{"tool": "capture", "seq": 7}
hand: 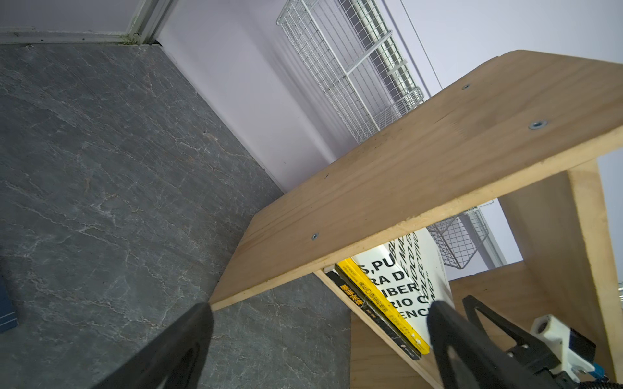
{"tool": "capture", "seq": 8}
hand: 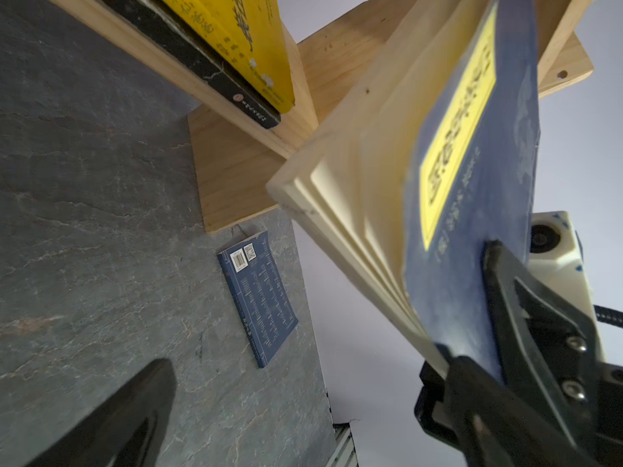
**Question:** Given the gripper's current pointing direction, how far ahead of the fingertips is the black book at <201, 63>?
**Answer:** It's 0.099 m.

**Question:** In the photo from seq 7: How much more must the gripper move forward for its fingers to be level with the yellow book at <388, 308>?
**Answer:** Close to 0.112 m.

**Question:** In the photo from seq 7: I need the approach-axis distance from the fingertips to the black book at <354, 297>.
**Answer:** Estimated 0.109 m.

